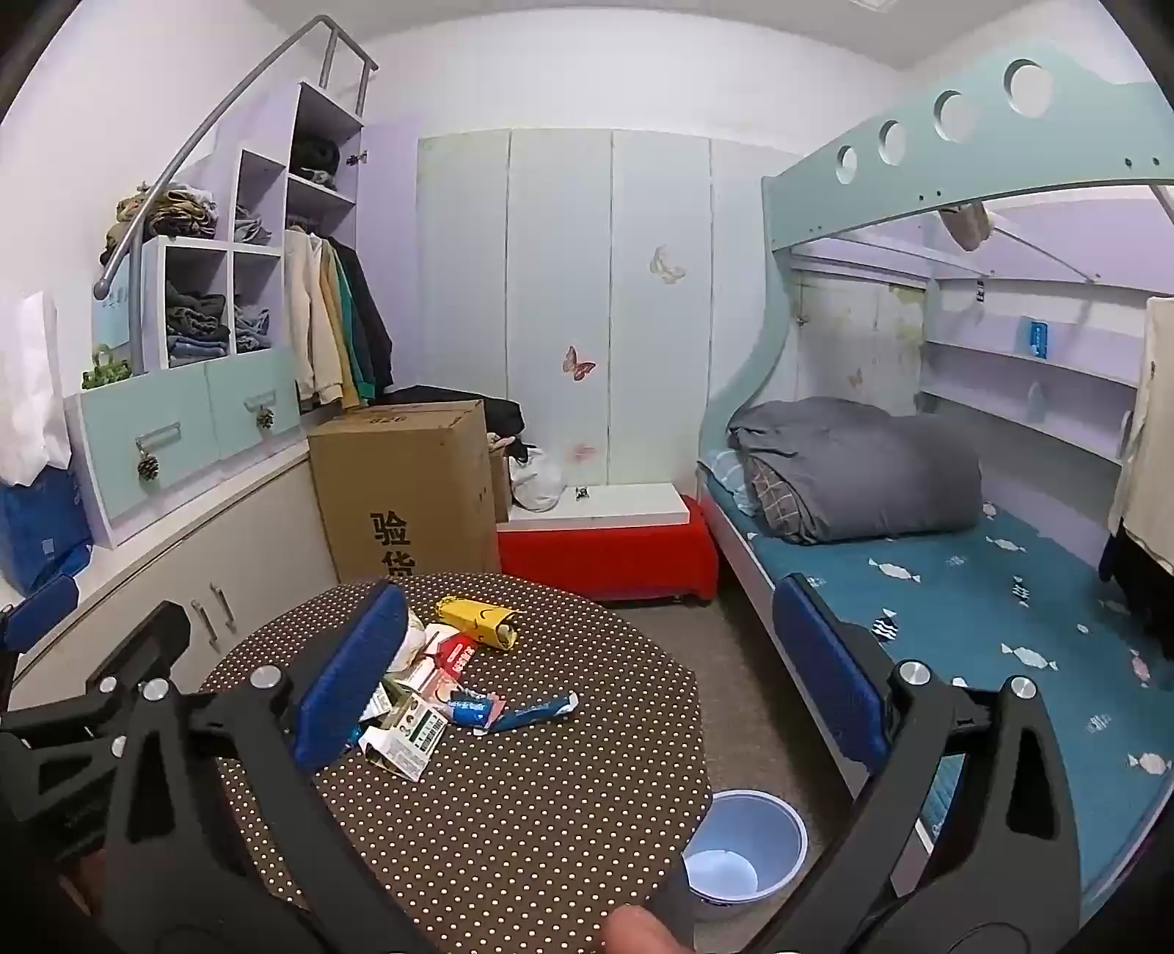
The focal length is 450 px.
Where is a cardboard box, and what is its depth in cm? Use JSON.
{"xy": [499, 465], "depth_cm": 152.0}
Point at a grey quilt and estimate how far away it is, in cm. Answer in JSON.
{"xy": [833, 468], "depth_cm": 122.3}
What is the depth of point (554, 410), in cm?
178.9
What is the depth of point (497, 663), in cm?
46.1
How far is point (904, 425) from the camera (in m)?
1.323
